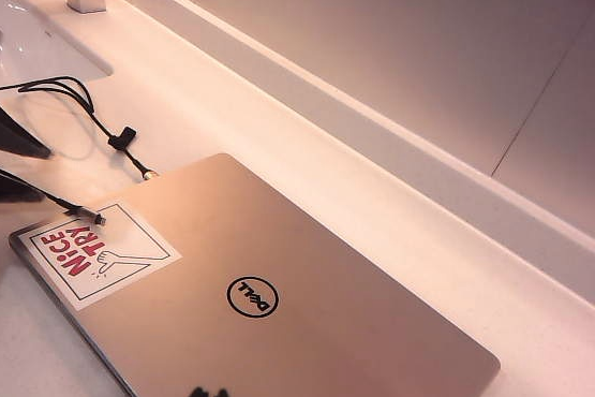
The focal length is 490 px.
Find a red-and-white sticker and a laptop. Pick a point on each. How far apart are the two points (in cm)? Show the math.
Red-and-white sticker: pixel (91, 260), depth ≈ 37.6 cm
Laptop: pixel (210, 285), depth ≈ 37.7 cm
Offset in the image plane ≈ 9.3 cm
Depth offset = 37.7 − 37.6 = 0.1 cm
Total distance = √(offset in the image plane² + depth offset²) = √(9.3² + 0.1²) = 9.3 cm
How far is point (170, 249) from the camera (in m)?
0.40
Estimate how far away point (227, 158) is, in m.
0.51
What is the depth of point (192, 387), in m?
0.31
